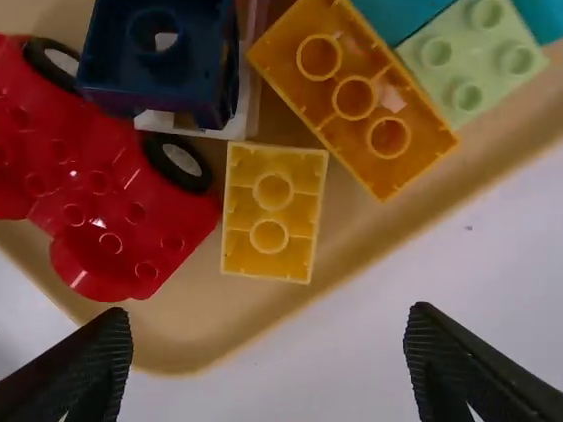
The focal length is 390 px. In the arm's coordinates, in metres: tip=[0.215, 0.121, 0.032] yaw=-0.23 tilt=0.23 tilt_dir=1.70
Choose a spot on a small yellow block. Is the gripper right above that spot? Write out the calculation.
Small yellow block: pixel (273, 211)
Going straight down, the gripper lands at: (278, 256)
Offset right in the image: about -0.002 m
Offset up in the image: about 0.016 m
Image right, in the arm's axes = (cos(yaw), sin(yaw)) = (cos(-0.23), sin(-0.23)) = (0.974, -0.228)
Image up, in the arm's axes = (-sin(yaw), cos(yaw)) = (0.228, 0.974)
Move = offset right * image right + offset up * image up = -0.002 * (0.974, -0.228) + 0.016 * (0.228, 0.974) = (0.002, 0.016) m
Target = tip + move = (0.215, 0.121) + (0.002, 0.016) = (0.217, 0.137) m
Distance to move = sqrt(0.002^2 + 0.016^2) = 0.016 m
Lined up (within 0.02 m)? 0.016 < 0.02, so yes
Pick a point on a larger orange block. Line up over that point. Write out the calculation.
Larger orange block: pixel (358, 73)
Going straight down, the gripper lands at: (278, 256)
Offset right in the image: about 0.025 m
Offset up in the image: about 0.061 m
Image right, in the arm's axes = (cos(yaw), sin(yaw)) = (cos(-0.23), sin(-0.23)) = (0.974, -0.228)
Image up, in the arm's axes = (-sin(yaw), cos(yaw)) = (0.228, 0.974)
Move = offset right * image right + offset up * image up = 0.025 * (0.974, -0.228) + 0.061 * (0.228, 0.974) = (0.038, 0.054) m
Target = tip + move = (0.215, 0.121) + (0.038, 0.054) = (0.253, 0.175) m
Distance to move = sqrt(0.038^2 + 0.054^2) = 0.066 m
Lined up before the move (within 0.02 m)? 0.066 >= 0.02, so no
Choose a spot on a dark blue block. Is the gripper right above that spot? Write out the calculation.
Dark blue block: pixel (118, 91)
Going straight down, the gripper lands at: (278, 256)
Offset right in the image: about -0.036 m
Offset up in the image: about 0.056 m
Image right, in the arm's axes = (cos(yaw), sin(yaw)) = (cos(-0.23), sin(-0.23)) = (0.974, -0.228)
Image up, in the arm's axes = (-sin(yaw), cos(yaw)) = (0.228, 0.974)
Move = offset right * image right + offset up * image up = -0.036 * (0.974, -0.228) + 0.056 * (0.228, 0.974) = (-0.022, 0.063) m
Target = tip + move = (0.215, 0.121) + (-0.022, 0.063) = (0.193, 0.184) m
Distance to move = sqrt((-0.022)^2 + 0.063^2) = 0.067 m
Lined up (within 0.02 m)? 0.067 >= 0.02, so no
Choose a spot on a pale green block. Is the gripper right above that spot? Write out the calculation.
Pale green block: pixel (484, 38)
Going straight down, the gripper lands at: (278, 256)
Offset right in the image: about 0.059 m
Offset up in the image: about 0.070 m
Image right, in the arm's axes = (cos(yaw), sin(yaw)) = (cos(-0.23), sin(-0.23)) = (0.974, -0.228)
Image up, in the arm's axes = (-sin(yaw), cos(yaw)) = (0.228, 0.974)
Move = offset right * image right + offset up * image up = 0.059 * (0.974, -0.228) + 0.070 * (0.228, 0.974) = (0.073, 0.055) m
Target = tip + move = (0.215, 0.121) + (0.073, 0.055) = (0.288, 0.176) m
Distance to move = sqrt(0.073^2 + 0.055^2) = 0.091 m
Lined up (within 0.02 m)? 0.091 >= 0.02, so no
